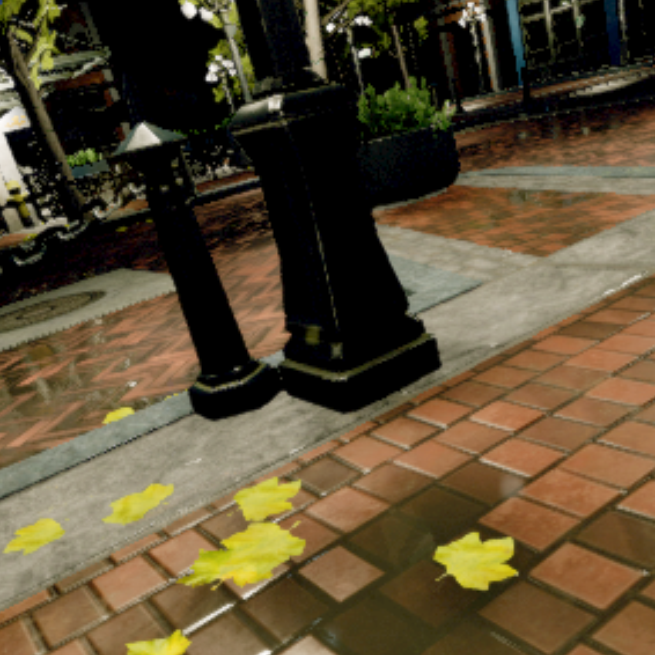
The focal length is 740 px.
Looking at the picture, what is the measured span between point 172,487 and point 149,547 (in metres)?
0.21

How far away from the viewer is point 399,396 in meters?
2.16

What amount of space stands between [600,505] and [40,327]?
4.86 meters

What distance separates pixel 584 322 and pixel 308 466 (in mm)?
1103

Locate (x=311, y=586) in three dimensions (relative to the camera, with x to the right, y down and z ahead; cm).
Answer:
(-3, 51, 141)

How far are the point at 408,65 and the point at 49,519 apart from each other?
41496 mm

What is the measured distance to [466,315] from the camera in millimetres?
2750

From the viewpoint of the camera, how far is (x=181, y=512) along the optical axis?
181 cm

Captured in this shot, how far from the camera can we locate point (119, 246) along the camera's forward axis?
9803mm

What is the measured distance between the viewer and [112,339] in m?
4.63

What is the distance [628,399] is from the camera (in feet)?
5.88

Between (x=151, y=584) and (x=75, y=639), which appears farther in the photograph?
(x=151, y=584)

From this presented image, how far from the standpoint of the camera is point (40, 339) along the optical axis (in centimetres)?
519

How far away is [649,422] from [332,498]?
2.53ft

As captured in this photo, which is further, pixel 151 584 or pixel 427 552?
pixel 151 584

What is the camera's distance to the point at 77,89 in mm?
32570

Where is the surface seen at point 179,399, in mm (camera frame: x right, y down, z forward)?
(-505, 264, 2635)

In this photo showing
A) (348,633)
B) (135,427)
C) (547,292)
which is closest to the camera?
(348,633)

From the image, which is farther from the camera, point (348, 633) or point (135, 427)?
point (135, 427)

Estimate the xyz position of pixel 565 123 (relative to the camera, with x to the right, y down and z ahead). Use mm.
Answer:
(3643, -3020, 11235)

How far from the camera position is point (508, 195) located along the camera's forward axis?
536 cm

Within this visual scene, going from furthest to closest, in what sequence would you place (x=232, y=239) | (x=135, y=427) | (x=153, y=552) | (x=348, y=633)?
(x=232, y=239) → (x=135, y=427) → (x=153, y=552) → (x=348, y=633)

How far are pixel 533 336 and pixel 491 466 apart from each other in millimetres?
846
